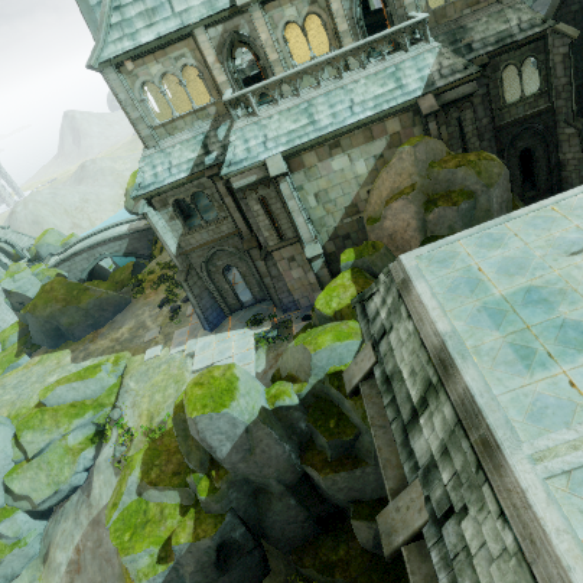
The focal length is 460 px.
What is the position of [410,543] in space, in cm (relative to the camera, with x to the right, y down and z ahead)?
(182, 378, 688)

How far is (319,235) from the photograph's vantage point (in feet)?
73.9

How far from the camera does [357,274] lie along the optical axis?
18415 mm

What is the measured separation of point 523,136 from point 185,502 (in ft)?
75.3

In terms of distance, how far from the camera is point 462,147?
2051 cm

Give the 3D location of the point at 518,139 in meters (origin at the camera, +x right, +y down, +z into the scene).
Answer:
(11.94, -7.98, 22.86)

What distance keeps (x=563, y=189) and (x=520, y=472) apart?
23533mm

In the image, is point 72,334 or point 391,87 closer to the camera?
point 391,87

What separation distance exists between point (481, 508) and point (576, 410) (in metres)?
1.72

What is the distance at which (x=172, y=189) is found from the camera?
75.7 feet

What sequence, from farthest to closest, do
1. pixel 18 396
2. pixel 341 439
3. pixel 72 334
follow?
pixel 72 334 → pixel 18 396 → pixel 341 439

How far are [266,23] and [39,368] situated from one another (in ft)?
85.8

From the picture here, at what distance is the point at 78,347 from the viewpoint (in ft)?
109

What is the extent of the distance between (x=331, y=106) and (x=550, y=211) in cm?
1303

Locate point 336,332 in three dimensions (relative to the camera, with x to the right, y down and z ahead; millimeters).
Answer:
(1652, 1404, 15946)

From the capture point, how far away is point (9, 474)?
26472mm

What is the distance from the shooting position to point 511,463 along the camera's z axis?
5265 mm

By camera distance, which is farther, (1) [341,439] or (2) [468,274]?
(1) [341,439]

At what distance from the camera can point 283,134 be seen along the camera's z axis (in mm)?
19909

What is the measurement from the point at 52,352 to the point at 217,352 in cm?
1528

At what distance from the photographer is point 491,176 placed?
17.6 m

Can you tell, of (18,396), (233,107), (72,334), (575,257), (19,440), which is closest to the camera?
(575,257)

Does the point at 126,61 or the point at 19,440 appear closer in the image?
the point at 126,61
